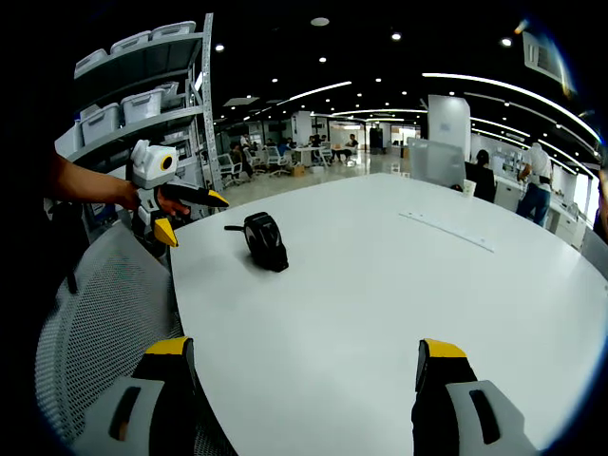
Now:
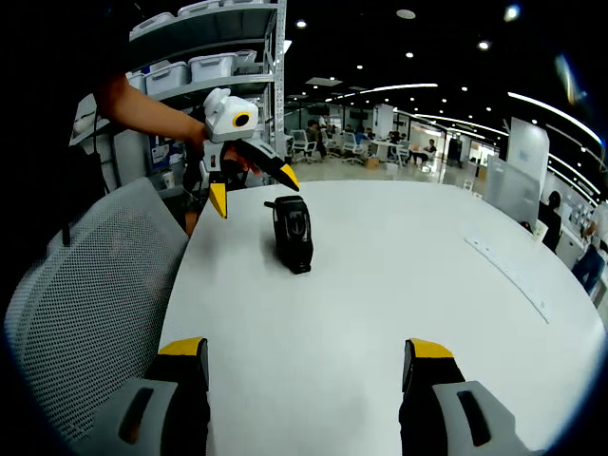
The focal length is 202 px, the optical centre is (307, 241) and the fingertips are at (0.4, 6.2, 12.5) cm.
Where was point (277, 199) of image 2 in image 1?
[247, 218]
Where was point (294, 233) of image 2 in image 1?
[269, 241]
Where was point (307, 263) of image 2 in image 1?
[285, 261]
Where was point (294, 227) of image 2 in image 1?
[269, 236]
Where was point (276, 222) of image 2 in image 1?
[251, 237]
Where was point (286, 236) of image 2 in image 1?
[264, 244]
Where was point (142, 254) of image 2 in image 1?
[139, 290]
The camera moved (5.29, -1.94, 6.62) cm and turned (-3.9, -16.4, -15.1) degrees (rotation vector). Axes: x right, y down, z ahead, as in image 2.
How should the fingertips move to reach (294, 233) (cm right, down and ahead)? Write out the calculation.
In image 1: (269, 241)
Lens distortion: small
Without the rotation = (269, 241) rotated by (3.9, 16.4, 15.1) degrees = (330, 225)
Parallax in x = 330 − 294 = 36 px
Pixels from centre = 330 − 307 = 23 px
Depth = (focal length × move right − pixels from centre × move ahead) / parallax = (202 × 5.29 − 23 × 6.62) / 36 = (1068.58 − 152.26) / 36 = 916.32 / 36 = 25.5 cm
Right of the camera = (x − centre x) × depth / focal length = (294 − 307) × 25.5 / 202 = -1.6 cm
Down from the camera = (y − centre y) × depth / focal length = (233 − 241) × 25.5 / 202 = -1.0 cm
From the fingertips = (right, down, depth) − fingertips = (-1.6, -1.0, 25.5) − (0.4, 6.2, 12.5) = (-2.0, -7.2, 13.0) cm
Between the fingers? no
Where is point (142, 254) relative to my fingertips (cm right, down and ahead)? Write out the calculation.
In image 1: (139, 290)
Lens distortion: large, but it has little effect on this depth
Without the rotation = (139, 290) rotated by (3.9, 16.4, 15.1) degrees = (216, 238)
Parallax in x = 216 − 142 = 74 px
Pixels from centre = 216 − 307 = -91 px
Depth = (focal length × move right − pixels from centre × move ahead) / parallax = (202 × 5.29 − (-91) × 6.62) / 74 = (1068.58 − (-602.42)) / 74 = 1671 / 74 = 22.6 cm
Right of the camera ≈ -24.7 cm
Down from the camera ≈ 1.9 cm
From the fingertips = (right, down, depth) − fingertips = (-24.7, 1.9, 22.6) − (0.4, 6.2, 12.5) = (-25.1, -4.3, 10.1) cm
Between the fingers? no
